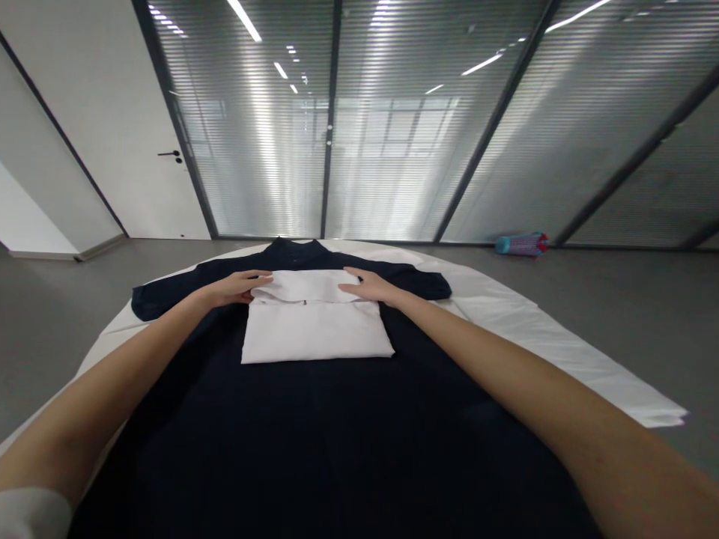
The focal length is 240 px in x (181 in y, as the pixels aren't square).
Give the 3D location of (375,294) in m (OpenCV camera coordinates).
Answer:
(0.025, 0.056, 0.423)

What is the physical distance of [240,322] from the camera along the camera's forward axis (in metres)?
0.377

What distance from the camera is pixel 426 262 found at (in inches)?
26.02

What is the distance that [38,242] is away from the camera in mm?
1464

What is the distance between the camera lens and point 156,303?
15.59 inches

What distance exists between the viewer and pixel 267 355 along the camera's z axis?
0.318 m

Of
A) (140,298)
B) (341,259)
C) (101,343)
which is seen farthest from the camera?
(341,259)

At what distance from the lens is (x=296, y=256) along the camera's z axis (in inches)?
23.77

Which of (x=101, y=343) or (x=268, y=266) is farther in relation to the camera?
(x=268, y=266)

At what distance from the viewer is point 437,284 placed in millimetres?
567

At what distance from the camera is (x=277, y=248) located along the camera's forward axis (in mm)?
625

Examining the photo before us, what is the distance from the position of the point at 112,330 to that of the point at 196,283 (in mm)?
183

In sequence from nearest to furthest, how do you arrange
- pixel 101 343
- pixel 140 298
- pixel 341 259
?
pixel 101 343 < pixel 140 298 < pixel 341 259

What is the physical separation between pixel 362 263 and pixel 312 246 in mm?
160

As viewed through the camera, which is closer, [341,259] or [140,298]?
[140,298]

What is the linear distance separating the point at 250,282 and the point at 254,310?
64mm

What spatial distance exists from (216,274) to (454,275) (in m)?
0.561

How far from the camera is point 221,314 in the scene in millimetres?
378

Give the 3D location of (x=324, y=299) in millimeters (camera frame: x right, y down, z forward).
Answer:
(-65, 75, 440)

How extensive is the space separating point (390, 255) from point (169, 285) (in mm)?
543

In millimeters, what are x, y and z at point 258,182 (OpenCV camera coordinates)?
(-1565, -1817, 3467)

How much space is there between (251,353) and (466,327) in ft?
0.939
